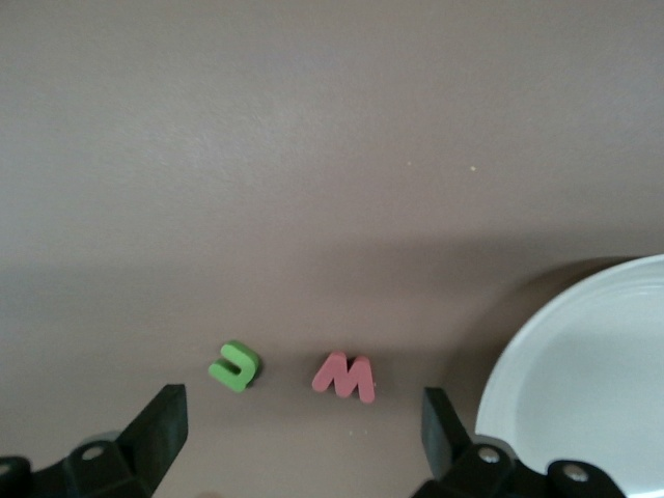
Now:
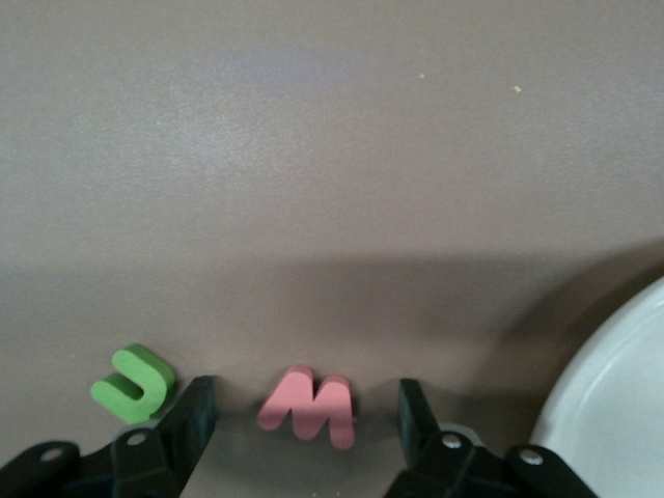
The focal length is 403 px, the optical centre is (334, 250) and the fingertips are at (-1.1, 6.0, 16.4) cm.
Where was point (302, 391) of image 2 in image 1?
[340, 367]
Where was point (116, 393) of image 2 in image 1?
[224, 371]
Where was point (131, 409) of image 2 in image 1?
[234, 381]
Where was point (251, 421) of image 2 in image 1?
[309, 384]
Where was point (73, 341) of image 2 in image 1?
[194, 339]
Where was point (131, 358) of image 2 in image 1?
[232, 349]
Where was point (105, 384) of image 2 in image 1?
[217, 366]
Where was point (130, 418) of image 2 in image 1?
[234, 387]
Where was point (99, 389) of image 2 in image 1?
[213, 369]
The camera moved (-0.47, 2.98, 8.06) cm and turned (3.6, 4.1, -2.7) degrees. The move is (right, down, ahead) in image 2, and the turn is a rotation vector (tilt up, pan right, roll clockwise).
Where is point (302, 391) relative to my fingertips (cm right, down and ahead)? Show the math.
In image 1: (340, 367)
Lens distortion: small
Without the rotation = (340, 367) rotated by (-3.6, -4.1, 2.7) degrees = (305, 395)
Parallax in y = 395 - 391 = 4 px, too small to triangulate
Depth ≈ 14.6 cm
Right of the camera = (x - centre x) * depth / focal length = (302 - 334) * 14.6 / 403 = -1.2 cm
Down from the camera = (y - centre y) * depth / focal length = (391 - 250) * 14.6 / 403 = 5.1 cm
Offset = (right, down, depth) - fingertips = (-1.2, 5.1, 14.6) - (-1.1, 6.0, 16.4) = (-0.1, -0.9, -1.8) cm
Between the fingers? maybe
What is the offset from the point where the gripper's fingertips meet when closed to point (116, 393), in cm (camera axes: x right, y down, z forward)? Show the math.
In image 1: (224, 371)
Lens distortion: small
Without the rotation = (224, 371) rotated by (-3.6, -4.1, 2.7) degrees = (183, 396)
Parallax in x = 183 - 116 = 67 px
Pixels from centre = 183 - 334 = -151 px
Depth = (focal length * move right - pixels from centre * move ahead) / parallax = (403 * (-0.47) - (-151) * 8.06) / 67 = (-189.41 - (-1217.06)) / 67 = 1027.65 / 67 = 15.3 cm
Right of the camera = (x - centre x) * depth / focal length = (116 - 334) * 15.3 / 403 = -8.3 cm
Down from the camera = (y - centre y) * depth / focal length = (393 - 250) * 15.3 / 403 = 5.4 cm
Offset = (right, down, depth) - fingertips = (-8.3, 5.4, 15.3) - (-1.1, 6.0, 16.4) = (-7.2, -0.6, -1.1) cm
Between the fingers? no
